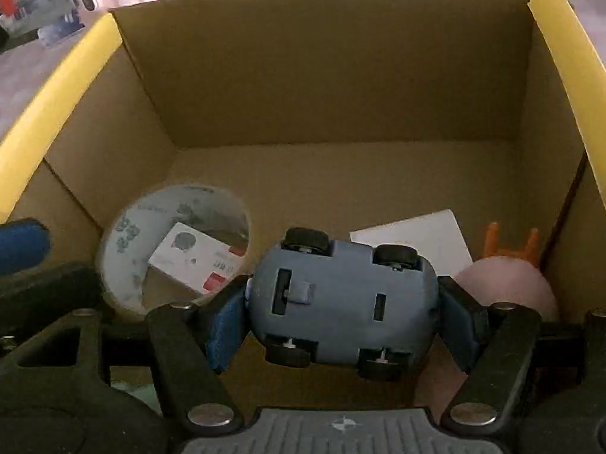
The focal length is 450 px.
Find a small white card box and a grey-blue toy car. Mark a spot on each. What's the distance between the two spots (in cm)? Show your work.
Small white card box: at (196, 255), depth ~ 22.1 cm
Grey-blue toy car: at (343, 302), depth ~ 12.0 cm
Offset in the image plane ~ 7.6 cm
Depth offset = 22.1 - 12.0 = 10.1 cm
Distance = sqrt(offset in the image plane**2 + depth offset**2) = sqrt(7.6**2 + 10.1**2) = 12.6 cm
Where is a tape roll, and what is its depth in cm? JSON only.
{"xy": [166, 225], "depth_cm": 23.4}
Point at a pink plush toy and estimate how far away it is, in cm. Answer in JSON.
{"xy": [507, 281], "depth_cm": 14.7}
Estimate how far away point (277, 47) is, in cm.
22.6
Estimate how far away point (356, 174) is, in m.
0.26
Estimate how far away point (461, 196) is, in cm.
24.3
